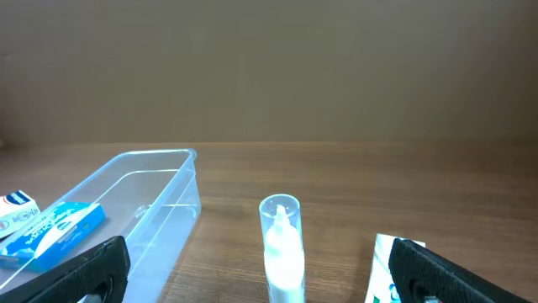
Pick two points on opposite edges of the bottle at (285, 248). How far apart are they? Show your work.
Physical size ≈ 2.8 cm
Edge pixels: (264, 250), (302, 247)
Apparent size = sqrt((302 - 264)^2 + (250 - 247)^2) = 38 px
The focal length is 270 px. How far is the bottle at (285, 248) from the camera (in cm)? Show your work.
Distance from the camera = focal length * physical size / apparent size = 270 * 2.8 / 38 = 19.9 cm
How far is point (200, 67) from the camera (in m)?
0.591
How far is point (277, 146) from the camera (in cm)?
60.7
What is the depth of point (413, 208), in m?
0.377
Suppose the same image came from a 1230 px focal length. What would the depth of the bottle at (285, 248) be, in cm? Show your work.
Distance from the camera = focal length * physical size / apparent size = 1230 * 2.8 / 38 = 90.6 cm
